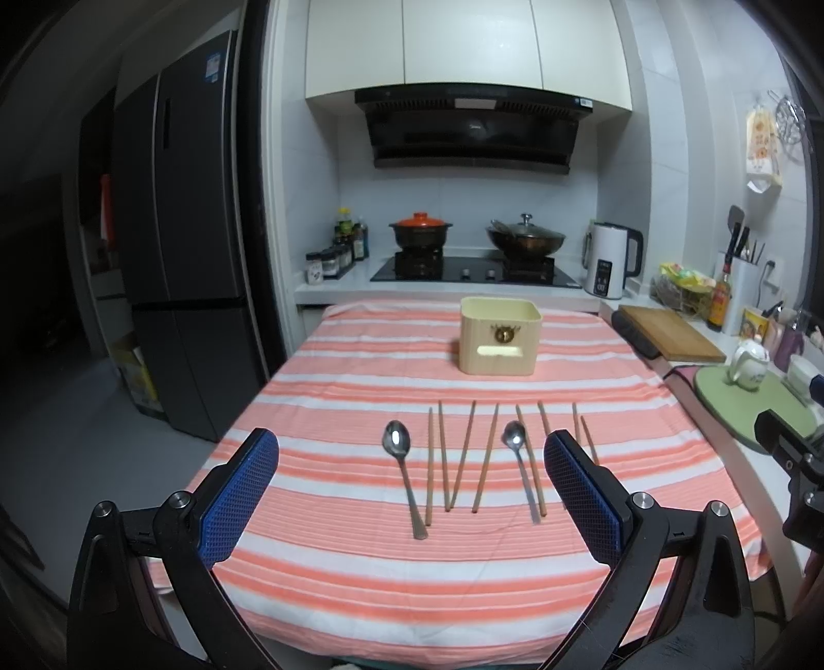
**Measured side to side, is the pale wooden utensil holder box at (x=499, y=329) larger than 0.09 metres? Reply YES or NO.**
YES

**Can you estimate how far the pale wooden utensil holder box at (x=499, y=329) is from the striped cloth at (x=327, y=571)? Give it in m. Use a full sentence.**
Measured point to point, the striped cloth at (x=327, y=571) and the pale wooden utensil holder box at (x=499, y=329) are 0.489 metres apart.

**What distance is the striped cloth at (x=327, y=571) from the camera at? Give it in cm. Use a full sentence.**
The camera is separated from the striped cloth at (x=327, y=571) by 27.1 centimetres.

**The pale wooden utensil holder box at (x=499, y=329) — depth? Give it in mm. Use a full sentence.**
The distance from the camera to the pale wooden utensil holder box at (x=499, y=329) is 584 millimetres.

